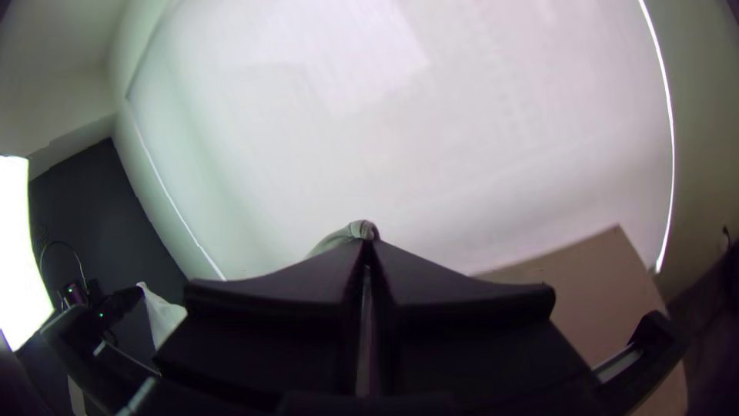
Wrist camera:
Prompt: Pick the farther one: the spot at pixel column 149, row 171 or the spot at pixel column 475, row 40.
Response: The spot at pixel column 149, row 171

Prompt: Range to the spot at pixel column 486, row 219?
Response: Approx. 58.6 centimetres

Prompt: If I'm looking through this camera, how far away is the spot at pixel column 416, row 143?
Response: Approx. 57.2 centimetres

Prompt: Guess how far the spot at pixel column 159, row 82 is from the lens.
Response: Approx. 75.3 centimetres

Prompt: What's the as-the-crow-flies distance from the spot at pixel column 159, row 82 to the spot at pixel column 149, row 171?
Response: Approx. 52.0 centimetres

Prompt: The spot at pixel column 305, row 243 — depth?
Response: Approx. 80.7 centimetres

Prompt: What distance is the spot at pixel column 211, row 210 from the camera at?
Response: Approx. 91.5 centimetres

